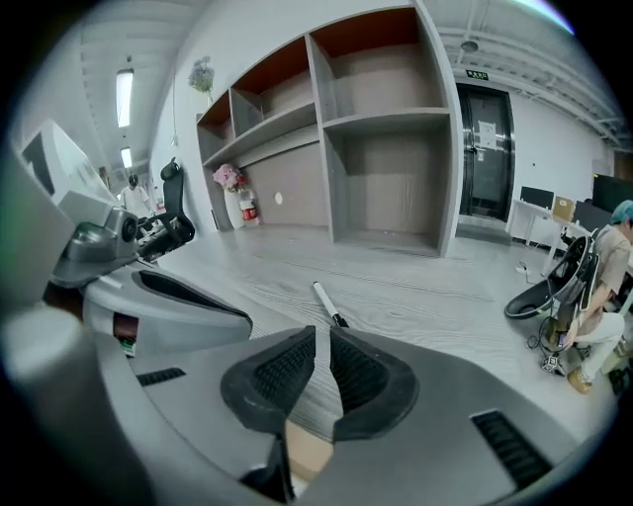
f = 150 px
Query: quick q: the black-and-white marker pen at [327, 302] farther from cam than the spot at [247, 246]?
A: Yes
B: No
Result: B
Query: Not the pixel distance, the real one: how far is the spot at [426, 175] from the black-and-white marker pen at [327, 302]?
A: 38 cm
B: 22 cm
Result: A
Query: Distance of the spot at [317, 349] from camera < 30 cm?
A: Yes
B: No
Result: A
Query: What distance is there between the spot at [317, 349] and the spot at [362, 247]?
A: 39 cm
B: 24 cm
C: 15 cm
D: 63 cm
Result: B
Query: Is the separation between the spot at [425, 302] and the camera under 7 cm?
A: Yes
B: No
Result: B
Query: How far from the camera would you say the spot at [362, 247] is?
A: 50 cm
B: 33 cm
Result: B
